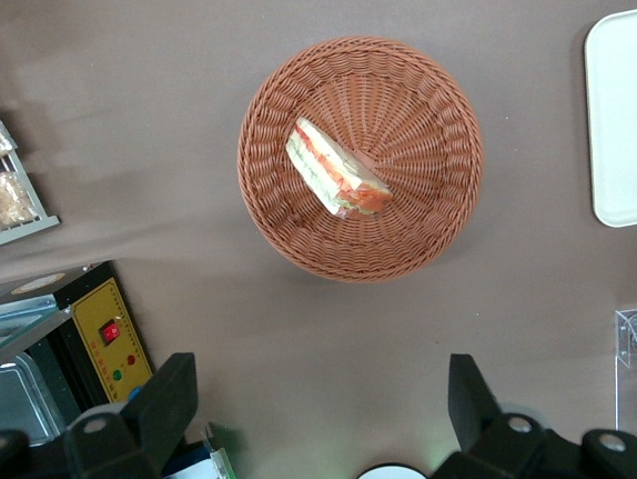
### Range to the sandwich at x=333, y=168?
46.8 cm

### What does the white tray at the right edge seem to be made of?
It looks like smooth plastic.

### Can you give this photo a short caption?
Robot's view of a tabletop food setup

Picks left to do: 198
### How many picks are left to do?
198 picks

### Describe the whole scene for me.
A round woven basket holding a wrapped sandwich sits on a plain grey surface, seen from above. Around it are a black and yellow device with a red switch, part of a white tray and a rack holding wrapped items. Black gripper parts show along the bottom edge.

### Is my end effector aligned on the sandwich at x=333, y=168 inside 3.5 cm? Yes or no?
no

